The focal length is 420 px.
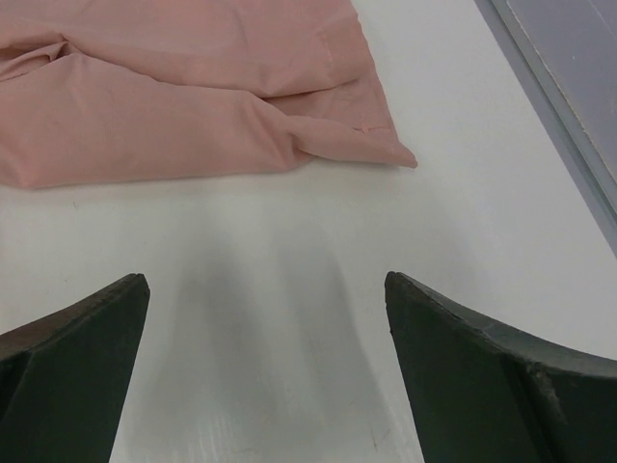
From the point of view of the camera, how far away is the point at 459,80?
26.0 cm

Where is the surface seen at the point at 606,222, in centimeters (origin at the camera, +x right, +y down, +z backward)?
(17.4, -0.5, -26.1)

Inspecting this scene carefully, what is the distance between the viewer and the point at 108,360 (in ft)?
0.354

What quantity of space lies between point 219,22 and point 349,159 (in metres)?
0.104

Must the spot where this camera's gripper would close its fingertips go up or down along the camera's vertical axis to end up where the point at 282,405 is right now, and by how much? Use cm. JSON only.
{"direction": "down", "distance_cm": 5.5}

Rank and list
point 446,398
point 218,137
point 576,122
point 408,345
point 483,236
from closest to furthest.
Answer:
1. point 446,398
2. point 408,345
3. point 218,137
4. point 483,236
5. point 576,122

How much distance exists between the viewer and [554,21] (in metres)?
0.315

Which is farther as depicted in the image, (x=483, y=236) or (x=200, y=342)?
(x=483, y=236)

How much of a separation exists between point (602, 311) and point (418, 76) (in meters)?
0.158

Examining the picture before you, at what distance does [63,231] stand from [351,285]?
0.135 metres

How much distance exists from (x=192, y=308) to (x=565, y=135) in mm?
254

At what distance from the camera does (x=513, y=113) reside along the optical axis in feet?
0.851

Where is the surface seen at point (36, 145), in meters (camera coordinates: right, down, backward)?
(-0.119, -0.038, -0.171)

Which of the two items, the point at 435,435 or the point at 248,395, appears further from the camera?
the point at 248,395

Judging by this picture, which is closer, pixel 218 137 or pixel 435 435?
pixel 435 435

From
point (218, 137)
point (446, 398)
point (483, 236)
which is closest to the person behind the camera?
point (446, 398)

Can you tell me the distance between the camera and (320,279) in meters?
0.196

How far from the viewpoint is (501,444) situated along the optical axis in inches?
3.10

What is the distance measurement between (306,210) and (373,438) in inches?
4.16

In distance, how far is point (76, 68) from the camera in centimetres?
17.8

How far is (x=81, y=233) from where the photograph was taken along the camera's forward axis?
180 millimetres

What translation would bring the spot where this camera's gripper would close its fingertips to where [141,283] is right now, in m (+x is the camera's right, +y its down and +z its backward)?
(-0.041, 0.000, 0.011)

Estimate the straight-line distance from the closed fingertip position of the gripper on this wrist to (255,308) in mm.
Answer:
41

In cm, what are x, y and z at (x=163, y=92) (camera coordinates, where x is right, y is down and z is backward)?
(-6.8, -6.5, -18.9)

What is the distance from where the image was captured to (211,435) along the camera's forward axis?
6.43 inches

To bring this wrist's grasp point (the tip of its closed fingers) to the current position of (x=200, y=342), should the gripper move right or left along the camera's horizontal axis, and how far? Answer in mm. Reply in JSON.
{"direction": "left", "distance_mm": 30}

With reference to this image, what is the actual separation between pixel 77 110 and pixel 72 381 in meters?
0.133
